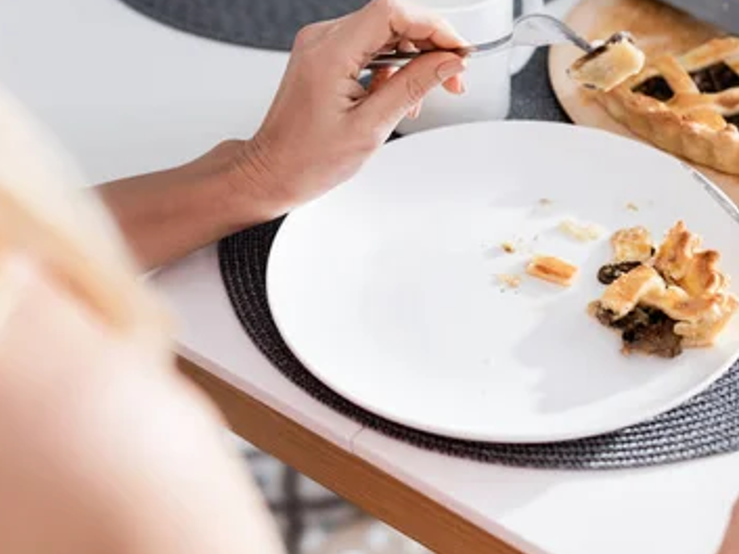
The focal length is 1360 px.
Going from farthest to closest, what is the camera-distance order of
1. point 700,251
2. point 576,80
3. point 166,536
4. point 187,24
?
1. point 187,24
2. point 576,80
3. point 700,251
4. point 166,536

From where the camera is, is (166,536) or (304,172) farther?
(304,172)

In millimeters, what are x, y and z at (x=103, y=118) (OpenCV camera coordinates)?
(-249, -150, 1289)

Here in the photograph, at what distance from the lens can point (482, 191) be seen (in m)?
1.11

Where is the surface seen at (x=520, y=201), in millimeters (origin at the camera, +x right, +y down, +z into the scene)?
(122, -61, 1096)

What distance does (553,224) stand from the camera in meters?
1.07

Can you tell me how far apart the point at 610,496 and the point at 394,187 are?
1.15 ft

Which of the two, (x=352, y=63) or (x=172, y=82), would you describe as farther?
(x=172, y=82)

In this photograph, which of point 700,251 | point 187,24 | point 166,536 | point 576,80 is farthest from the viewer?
point 187,24

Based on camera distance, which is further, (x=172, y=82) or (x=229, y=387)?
(x=172, y=82)

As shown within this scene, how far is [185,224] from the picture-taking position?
3.52ft

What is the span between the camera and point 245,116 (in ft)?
4.16

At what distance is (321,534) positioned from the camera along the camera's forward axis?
5.77 feet

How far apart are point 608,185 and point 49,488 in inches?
25.7

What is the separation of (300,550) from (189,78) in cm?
69

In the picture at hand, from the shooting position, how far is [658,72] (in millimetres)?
1192

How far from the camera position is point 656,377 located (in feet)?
3.04

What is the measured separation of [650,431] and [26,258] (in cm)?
48

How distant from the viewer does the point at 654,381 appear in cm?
92

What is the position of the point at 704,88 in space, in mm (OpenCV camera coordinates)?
(297, -167, 1187)

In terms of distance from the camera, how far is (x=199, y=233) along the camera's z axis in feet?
3.54

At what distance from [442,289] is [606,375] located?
152 millimetres

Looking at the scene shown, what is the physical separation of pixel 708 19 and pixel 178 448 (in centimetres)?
83
